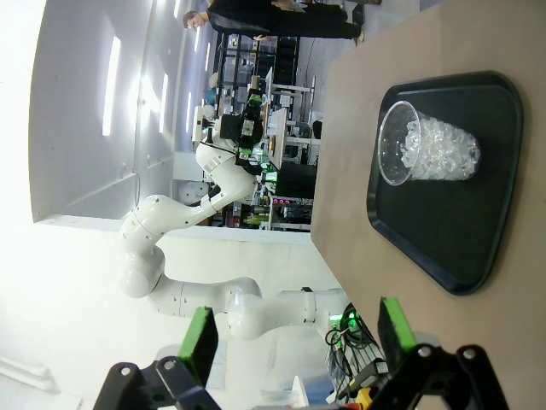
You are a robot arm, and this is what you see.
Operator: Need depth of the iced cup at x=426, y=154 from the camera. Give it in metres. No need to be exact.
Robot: 0.3
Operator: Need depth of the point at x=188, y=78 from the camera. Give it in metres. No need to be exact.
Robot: 5.1
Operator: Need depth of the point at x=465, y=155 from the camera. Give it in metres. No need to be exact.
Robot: 0.3
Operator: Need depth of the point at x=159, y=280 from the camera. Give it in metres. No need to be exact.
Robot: 0.8
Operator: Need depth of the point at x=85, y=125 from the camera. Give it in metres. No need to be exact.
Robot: 2.5
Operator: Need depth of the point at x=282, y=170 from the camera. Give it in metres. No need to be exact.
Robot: 3.4
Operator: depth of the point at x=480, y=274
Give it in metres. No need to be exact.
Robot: 0.3
